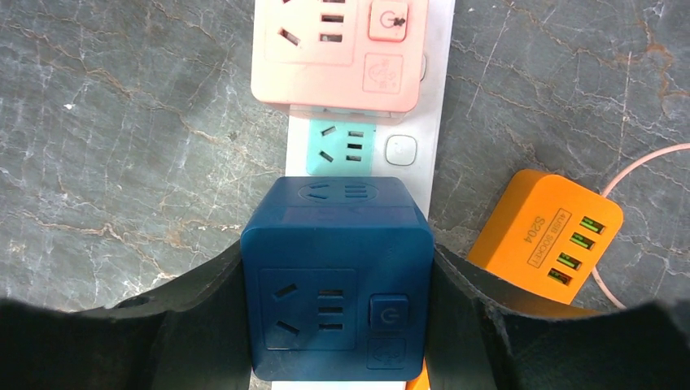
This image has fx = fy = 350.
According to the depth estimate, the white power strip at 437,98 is 176 mm from the camera.
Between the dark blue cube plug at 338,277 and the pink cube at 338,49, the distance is 76 mm.
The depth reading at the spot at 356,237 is 105 mm.
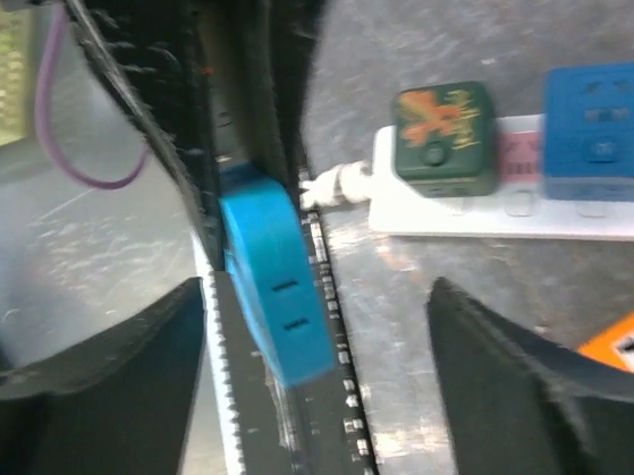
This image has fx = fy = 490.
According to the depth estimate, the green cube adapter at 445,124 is 278 mm from the camera.
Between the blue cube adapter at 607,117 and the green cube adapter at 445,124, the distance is 81 mm.
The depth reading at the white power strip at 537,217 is 305 mm.
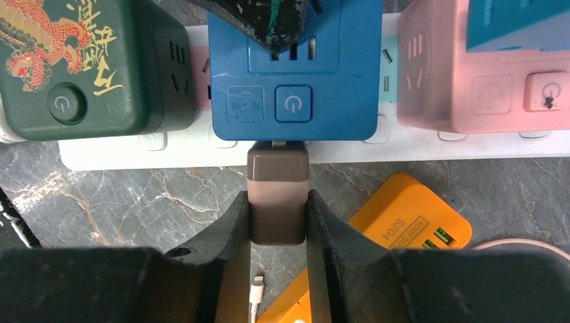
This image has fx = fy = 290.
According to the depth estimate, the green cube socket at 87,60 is 103 mm from the camera.
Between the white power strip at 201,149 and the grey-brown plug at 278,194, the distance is 64 mm.
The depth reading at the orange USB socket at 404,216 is 164 mm.
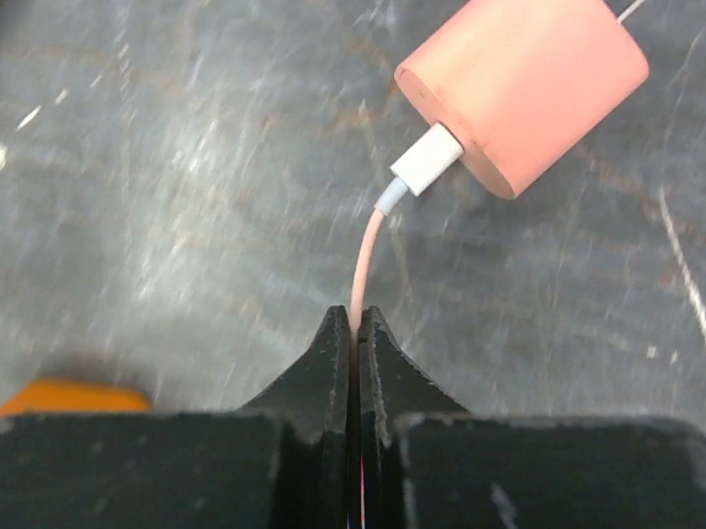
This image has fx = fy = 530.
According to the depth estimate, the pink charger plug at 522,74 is 114 mm from the camera.
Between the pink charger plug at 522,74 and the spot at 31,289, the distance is 167 mm.
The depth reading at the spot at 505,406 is 173 mm.
